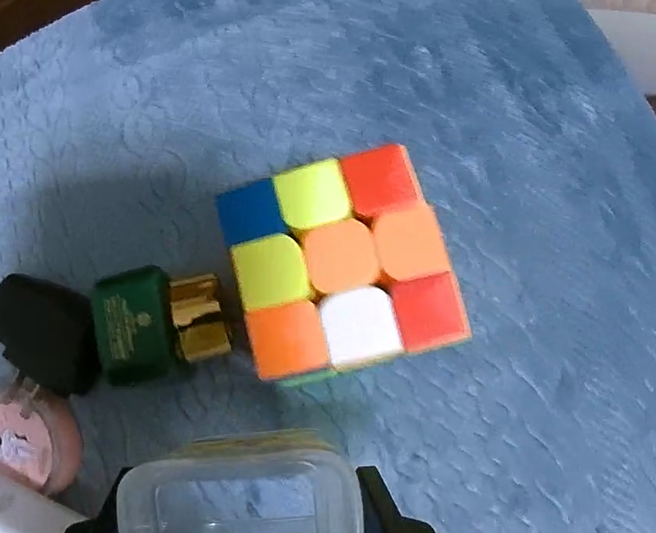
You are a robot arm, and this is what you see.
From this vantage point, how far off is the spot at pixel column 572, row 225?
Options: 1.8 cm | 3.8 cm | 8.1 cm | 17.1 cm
17.1 cm
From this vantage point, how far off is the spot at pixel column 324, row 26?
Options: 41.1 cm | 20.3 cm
20.3 cm
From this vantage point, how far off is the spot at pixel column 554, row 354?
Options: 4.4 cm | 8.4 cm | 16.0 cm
16.0 cm
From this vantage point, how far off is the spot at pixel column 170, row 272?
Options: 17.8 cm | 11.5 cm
17.8 cm
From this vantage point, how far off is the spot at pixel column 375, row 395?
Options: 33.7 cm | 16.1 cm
16.1 cm
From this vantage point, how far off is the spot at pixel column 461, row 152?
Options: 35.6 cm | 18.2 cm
18.2 cm
